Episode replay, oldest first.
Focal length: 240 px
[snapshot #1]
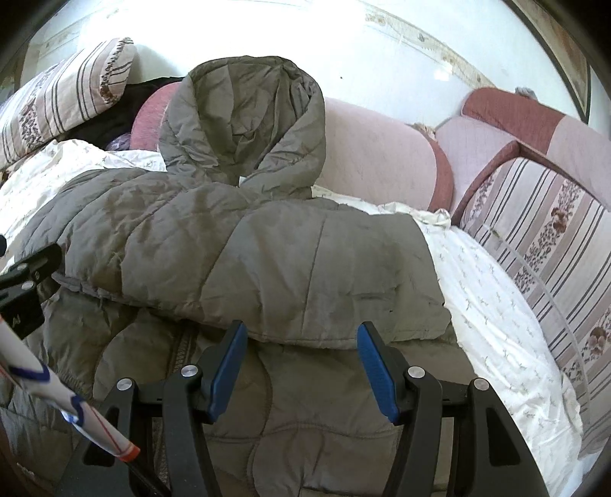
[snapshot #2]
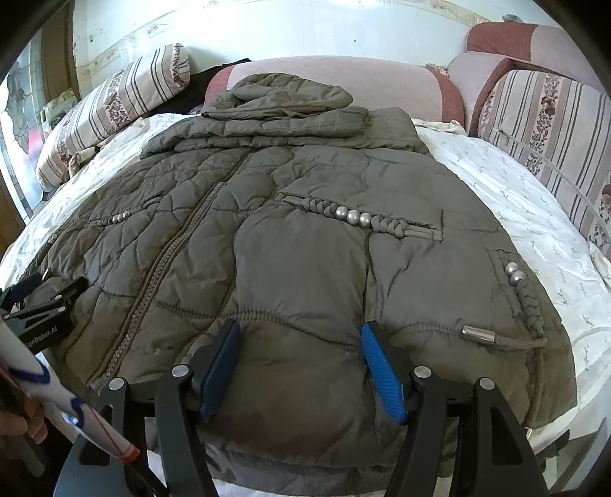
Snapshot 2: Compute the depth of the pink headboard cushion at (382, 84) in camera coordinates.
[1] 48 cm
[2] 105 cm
1
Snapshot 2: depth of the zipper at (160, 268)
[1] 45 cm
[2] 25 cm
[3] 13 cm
3
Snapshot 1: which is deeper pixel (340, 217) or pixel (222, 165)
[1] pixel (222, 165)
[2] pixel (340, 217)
1
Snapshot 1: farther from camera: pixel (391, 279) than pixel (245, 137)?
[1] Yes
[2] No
2
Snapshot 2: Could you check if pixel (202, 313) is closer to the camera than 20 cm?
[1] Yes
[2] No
1
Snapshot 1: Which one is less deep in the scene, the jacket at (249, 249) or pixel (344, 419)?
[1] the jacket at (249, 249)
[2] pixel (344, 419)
2
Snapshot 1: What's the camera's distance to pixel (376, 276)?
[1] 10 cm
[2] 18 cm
2
